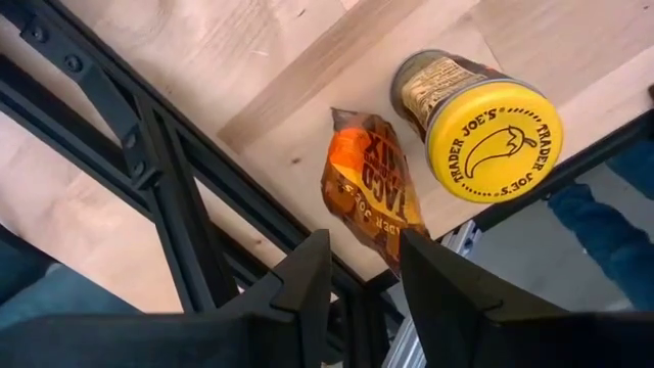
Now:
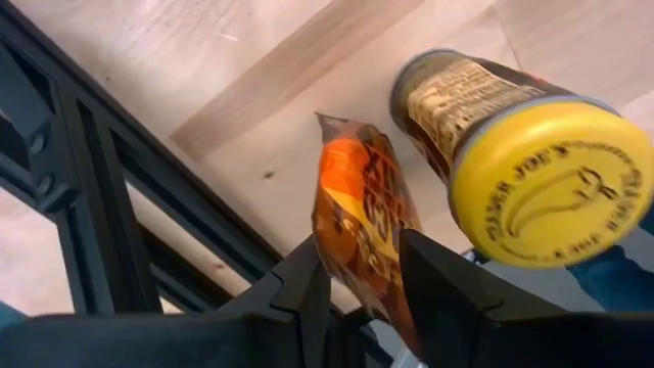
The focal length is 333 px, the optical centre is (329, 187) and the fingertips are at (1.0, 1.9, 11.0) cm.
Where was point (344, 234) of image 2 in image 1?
[345, 194]
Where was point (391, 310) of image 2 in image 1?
[382, 248]
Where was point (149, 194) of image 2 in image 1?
[206, 181]
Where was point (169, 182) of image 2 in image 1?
[219, 170]
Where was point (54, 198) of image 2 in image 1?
[146, 178]
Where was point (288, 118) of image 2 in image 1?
[309, 113]
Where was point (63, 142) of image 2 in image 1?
[149, 139]
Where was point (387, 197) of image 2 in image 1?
[384, 171]
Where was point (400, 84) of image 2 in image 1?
[396, 80]
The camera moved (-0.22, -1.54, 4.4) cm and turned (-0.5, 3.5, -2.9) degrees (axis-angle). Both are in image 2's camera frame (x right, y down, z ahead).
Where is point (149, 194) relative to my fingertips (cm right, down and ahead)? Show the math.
Match in image 1: (206, 181)
Lens distortion: small
With the camera's turn undone = (206, 181) rotated by (0.5, -3.5, 2.9) degrees = (183, 171)
Shift in x = 183 - 149 = 34 px
Pixels from centre = 183 - 329 = -146 px
Depth = (focal length * move right - pixels from centre * move ahead) / shift = (333 * (-0.22) - (-146) * 4.4) / 34 = (-73.26 - (-642.4)) / 34 = 569.14 / 34 = 16.7 cm
Right of the camera = (x - centre x) * depth / focal length = (149 - 329) * 16.7 / 333 = -9.0 cm
Down from the camera = (y - centre y) * depth / focal length = (194 - 187) * 16.7 / 333 = 0.4 cm
Offset = (right, down, depth) - fingertips = (-9.0, 0.4, 16.7) - (1.0, 1.9, 11.0) = (-10.0, -1.5, 5.7) cm
If I closed now, would that point be between the fingertips? no
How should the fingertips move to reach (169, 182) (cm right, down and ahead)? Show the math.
Match in image 1: (219, 170)
Lens distortion: small
With the camera's turn undone = (219, 170) rotated by (0.5, -3.5, 2.9) degrees = (197, 160)
Shift in x = 197 - 169 = 28 px
Pixels from centre = 197 - 329 = -132 px
Depth = (focal length * move right - pixels from centre * move ahead) / shift = (333 * (-0.22) - (-132) * 4.4) / 28 = (-73.26 - (-580.8)) / 28 = 507.54 / 28 = 18.1 cm
Right of the camera = (x - centre x) * depth / focal length = (169 - 329) * 18.1 / 333 = -8.7 cm
Down from the camera = (y - centre y) * depth / focal length = (182 - 187) * 18.1 / 333 = -0.3 cm
Offset = (right, down, depth) - fingertips = (-8.7, -0.3, 18.1) - (1.0, 1.9, 11.0) = (-9.7, -2.2, 7.1) cm
If I closed now, would that point be between the fingertips? no
